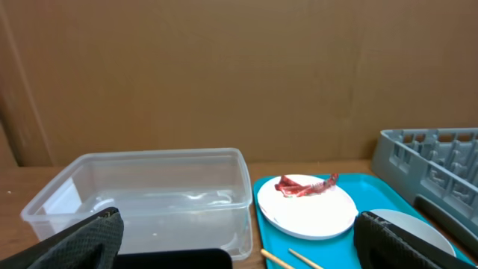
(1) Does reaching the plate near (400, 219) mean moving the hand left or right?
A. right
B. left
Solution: A.
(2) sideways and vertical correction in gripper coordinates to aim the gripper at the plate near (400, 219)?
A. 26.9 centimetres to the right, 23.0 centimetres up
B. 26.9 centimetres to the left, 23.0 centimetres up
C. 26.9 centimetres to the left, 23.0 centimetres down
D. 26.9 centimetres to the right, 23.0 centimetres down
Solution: D.
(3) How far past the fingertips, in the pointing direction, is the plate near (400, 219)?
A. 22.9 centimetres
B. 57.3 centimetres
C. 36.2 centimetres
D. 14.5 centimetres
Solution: A.
